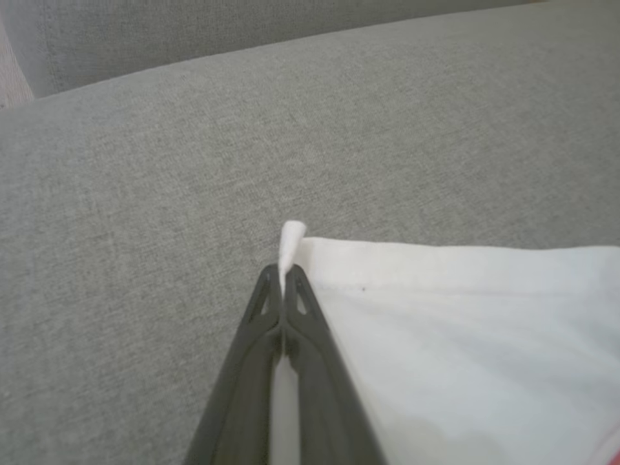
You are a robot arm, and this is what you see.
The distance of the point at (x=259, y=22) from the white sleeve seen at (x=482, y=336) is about 10.8 inches.
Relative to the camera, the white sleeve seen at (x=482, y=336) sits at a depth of 4.2 inches.
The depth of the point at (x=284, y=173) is 4.8 inches.
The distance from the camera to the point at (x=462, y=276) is 4.5 inches.
